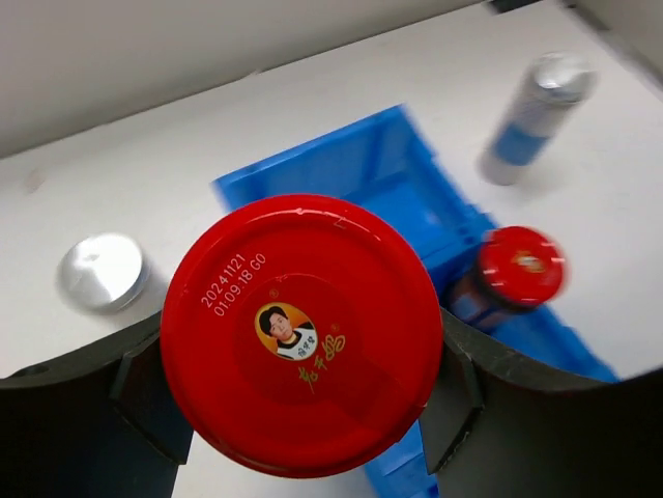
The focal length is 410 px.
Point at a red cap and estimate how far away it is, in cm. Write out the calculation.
Position in the image: (303, 322)
Endpoints: (301, 195), (301, 476)
Span in pixels = 476 - 195 = 281 px
True span ~ 6.4 cm
Depth = focal length * true span / span in pixels = 410 * 6.4 / 281 = 9.3 cm
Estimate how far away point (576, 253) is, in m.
0.472
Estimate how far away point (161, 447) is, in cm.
10.1
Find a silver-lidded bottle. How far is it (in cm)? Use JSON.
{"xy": [560, 78], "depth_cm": 38.3}
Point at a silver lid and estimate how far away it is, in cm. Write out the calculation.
Position in the image: (105, 270)
Endpoints: (74, 302), (134, 242)
Span in pixels = sqrt((134 - 74)**2 + (302 - 242)**2) = 85 px
True span ~ 5.7 cm
Depth = focal length * true span / span in pixels = 410 * 5.7 / 85 = 27.5 cm
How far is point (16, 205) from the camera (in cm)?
47.3
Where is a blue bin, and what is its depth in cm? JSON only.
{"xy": [374, 163], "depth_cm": 46.3}
